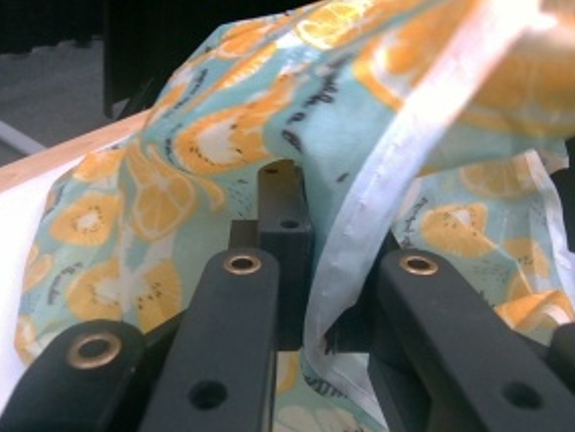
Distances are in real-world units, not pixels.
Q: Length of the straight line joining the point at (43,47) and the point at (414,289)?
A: 2652 millimeters
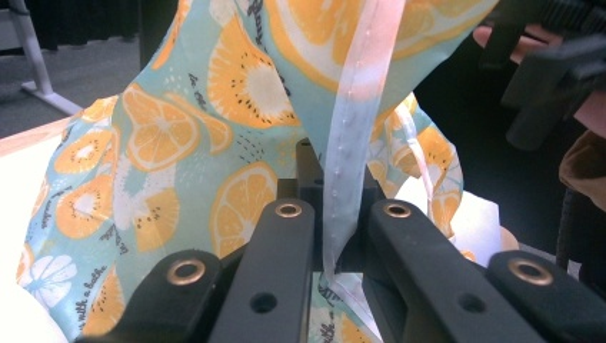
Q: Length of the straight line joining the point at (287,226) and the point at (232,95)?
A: 91 millimeters
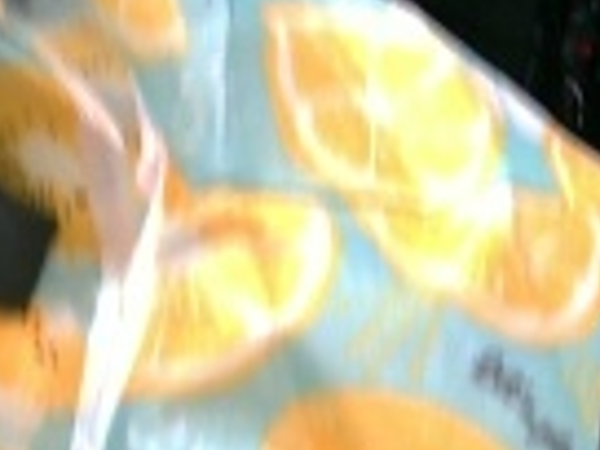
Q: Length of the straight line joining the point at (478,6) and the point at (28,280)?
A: 1553 millimeters
